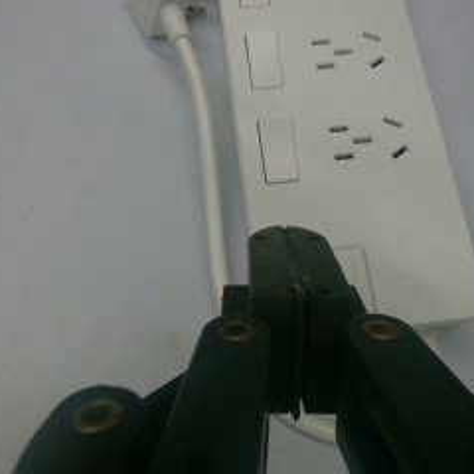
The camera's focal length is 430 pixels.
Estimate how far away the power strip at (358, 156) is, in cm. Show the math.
Actual span ≈ 8.3 cm
Opposite edges: (243, 188), (439, 134)
Span in pixels = sqrt((439 - 243)^2 + (188 - 134)^2) = 203 px
Distance = focal length * actual span / span in pixels = 430 * 8.3 / 203 = 17.6 cm
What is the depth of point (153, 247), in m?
0.19
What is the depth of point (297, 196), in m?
0.17
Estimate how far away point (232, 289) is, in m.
0.09
